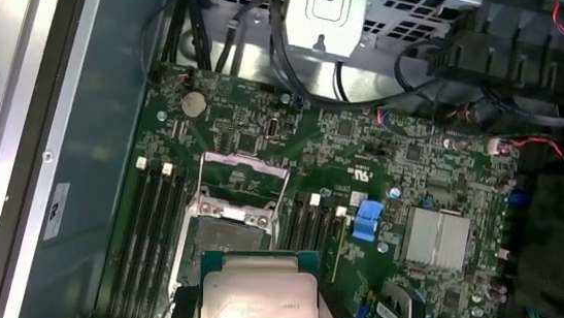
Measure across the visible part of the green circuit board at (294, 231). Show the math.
True size ≈ 29.8 cm
Endpoints: (122, 193), (492, 275)
Apparent size = sqrt((492 - 122)^2 + (275 - 193)^2) = 379 px
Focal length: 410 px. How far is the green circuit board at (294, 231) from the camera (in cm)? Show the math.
Distance = focal length * true size / apparent size = 410 * 29.8 / 379 = 32.2 cm
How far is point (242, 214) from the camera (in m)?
0.318
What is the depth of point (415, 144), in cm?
32.8
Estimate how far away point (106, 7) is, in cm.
19.9
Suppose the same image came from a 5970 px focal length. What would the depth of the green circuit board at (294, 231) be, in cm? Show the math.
Distance = focal length * true size / apparent size = 5970 * 29.8 / 379 = 469.4 cm
